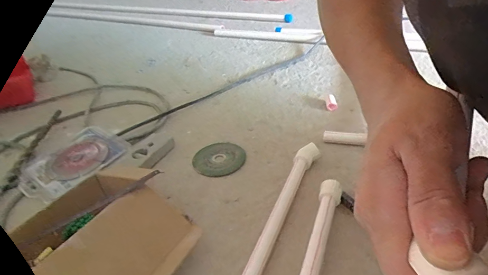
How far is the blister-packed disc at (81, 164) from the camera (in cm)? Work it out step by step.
Edges: (23, 193), (114, 134)
Real size ≈ 19.2 cm
Size in the image = √((114 − 23)² + (193 − 134)²) = 108 px
Focal length ≈ 330 px
Distance = focal length × real size ÷ size in the image = 330 × 19.2 ÷ 108 = 58.7 cm
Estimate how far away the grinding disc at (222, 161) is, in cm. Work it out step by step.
Edges: (191, 163), (246, 156)
Real size ≈ 9.8 cm
Size in the image = √((246 − 191)² + (163 − 156)²) = 55 px
Distance = focal length × real size ÷ size in the image = 330 × 9.8 ÷ 55 = 58.8 cm
